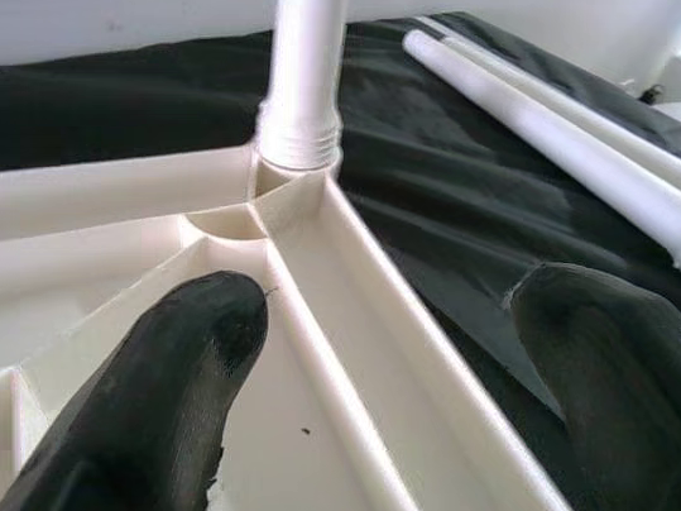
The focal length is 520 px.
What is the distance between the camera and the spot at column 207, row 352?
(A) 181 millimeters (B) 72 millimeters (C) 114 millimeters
B
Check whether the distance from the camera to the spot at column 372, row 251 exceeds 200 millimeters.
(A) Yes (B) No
A
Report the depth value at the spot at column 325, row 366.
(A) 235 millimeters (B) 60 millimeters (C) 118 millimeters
A
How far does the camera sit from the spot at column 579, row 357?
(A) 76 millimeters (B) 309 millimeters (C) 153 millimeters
A
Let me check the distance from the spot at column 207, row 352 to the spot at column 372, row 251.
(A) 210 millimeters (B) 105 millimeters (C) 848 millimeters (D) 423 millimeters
A
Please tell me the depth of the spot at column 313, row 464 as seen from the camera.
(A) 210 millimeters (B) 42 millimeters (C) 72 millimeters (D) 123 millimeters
A
